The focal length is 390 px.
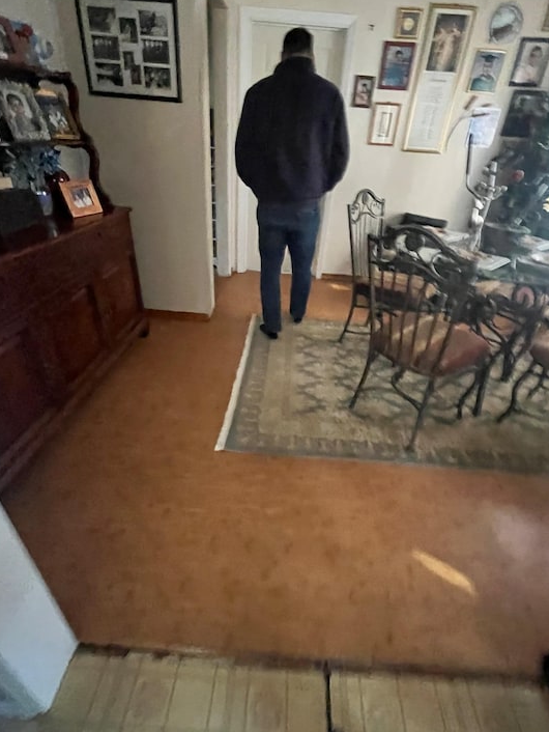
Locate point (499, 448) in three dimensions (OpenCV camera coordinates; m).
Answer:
(1.01, 0.37, 1.73)

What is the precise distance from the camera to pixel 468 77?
261 centimetres

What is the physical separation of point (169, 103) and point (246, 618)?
2.27 metres

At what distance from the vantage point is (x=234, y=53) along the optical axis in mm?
2548

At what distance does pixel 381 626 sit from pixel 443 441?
0.88 m

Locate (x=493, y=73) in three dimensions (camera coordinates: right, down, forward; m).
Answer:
(1.49, -1.99, 2.60)

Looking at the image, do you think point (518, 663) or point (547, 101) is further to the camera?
point (547, 101)

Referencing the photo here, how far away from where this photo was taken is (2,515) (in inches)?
29.4

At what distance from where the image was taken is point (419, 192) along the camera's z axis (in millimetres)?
2991

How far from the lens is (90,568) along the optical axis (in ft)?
4.03

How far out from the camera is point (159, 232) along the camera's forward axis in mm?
2297

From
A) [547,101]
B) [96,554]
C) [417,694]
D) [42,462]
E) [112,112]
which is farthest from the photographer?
[547,101]

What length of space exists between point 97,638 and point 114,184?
212 cm

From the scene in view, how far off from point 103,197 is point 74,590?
1.71m

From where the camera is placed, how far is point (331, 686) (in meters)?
0.99

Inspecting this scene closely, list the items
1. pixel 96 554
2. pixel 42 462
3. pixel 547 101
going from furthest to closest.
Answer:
pixel 547 101 → pixel 42 462 → pixel 96 554

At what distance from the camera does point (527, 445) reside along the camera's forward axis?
175cm

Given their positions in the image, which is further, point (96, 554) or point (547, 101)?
point (547, 101)

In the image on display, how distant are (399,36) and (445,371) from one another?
2386 millimetres

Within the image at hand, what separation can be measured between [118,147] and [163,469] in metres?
1.72

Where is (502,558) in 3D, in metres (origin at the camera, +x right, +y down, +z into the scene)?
(0.77, 0.65, 1.31)

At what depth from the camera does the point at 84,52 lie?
6.13 feet

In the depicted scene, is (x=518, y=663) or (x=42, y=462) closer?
(x=518, y=663)
